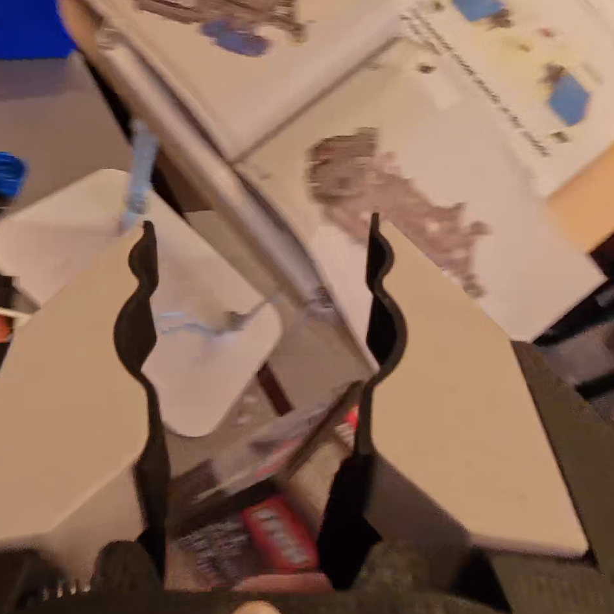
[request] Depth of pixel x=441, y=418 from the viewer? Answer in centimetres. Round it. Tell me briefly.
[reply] In camera coordinates, pixel x=441, y=418 has a depth of 8 centimetres.
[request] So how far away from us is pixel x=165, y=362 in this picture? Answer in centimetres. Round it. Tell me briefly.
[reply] Pixel x=165, y=362 is at a depth of 40 centimetres.
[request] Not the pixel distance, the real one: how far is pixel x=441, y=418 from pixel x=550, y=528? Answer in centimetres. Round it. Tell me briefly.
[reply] Pixel x=441, y=418 and pixel x=550, y=528 are 2 centimetres apart.
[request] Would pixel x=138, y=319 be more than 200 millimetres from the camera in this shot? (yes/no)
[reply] no
